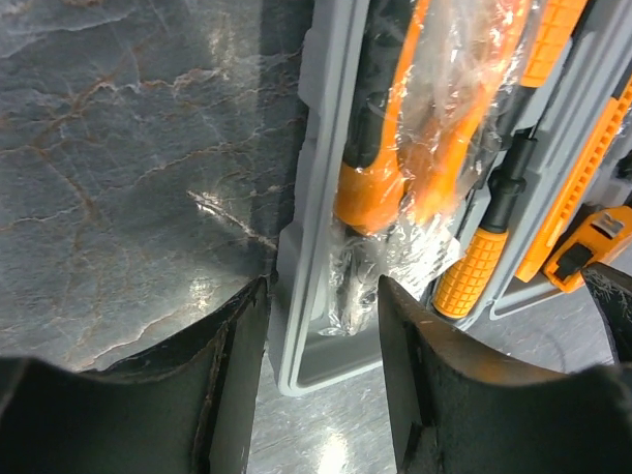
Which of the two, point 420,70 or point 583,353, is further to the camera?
point 583,353

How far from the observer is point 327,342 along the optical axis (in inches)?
7.57

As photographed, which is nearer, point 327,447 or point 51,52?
point 51,52

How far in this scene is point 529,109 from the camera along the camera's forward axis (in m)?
0.145

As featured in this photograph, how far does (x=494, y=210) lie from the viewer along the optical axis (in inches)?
6.79

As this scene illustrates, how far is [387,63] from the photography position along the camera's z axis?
0.099 metres

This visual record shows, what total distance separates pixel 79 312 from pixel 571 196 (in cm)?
21.0

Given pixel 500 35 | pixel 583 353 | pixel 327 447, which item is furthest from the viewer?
pixel 583 353

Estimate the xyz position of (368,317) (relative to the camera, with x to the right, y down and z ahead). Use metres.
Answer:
(0.023, 0.035, 0.175)

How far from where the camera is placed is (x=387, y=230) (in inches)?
5.44

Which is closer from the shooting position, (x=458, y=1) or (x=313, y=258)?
(x=458, y=1)

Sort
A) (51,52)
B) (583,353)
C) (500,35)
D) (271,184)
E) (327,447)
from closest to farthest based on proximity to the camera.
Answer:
(51,52)
(500,35)
(271,184)
(327,447)
(583,353)

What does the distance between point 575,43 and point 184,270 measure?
15.8 cm

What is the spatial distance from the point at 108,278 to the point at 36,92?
5.7 centimetres

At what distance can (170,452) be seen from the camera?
6.2 centimetres

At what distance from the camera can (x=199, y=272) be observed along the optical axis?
14.1 cm

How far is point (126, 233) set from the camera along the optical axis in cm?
12.0

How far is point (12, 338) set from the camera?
12.2 centimetres

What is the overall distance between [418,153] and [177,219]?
7.6cm

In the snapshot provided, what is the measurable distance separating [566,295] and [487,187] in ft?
0.805

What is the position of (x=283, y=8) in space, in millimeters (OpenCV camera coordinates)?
(-8, -59, 105)

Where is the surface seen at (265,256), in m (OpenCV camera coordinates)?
(-0.019, 0.007, 0.151)

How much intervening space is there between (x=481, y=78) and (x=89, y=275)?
0.423 ft
